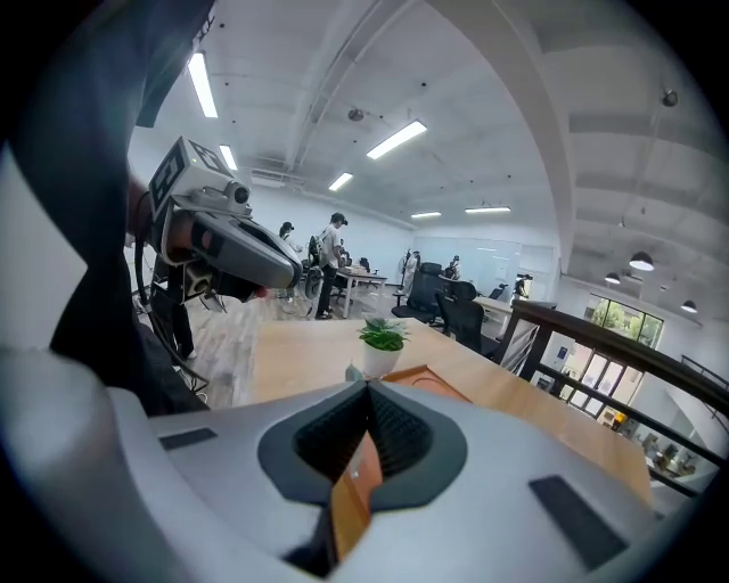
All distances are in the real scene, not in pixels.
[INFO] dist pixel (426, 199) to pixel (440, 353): 6.3 m
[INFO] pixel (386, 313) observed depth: 3.4 m
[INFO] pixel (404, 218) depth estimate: 6.0 m
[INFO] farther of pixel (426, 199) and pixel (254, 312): pixel (426, 199)
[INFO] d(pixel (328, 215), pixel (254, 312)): 3.8 m
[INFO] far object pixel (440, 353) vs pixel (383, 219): pixel (383, 219)
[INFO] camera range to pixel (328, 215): 5.0 m
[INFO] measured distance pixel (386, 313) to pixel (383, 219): 3.8 m
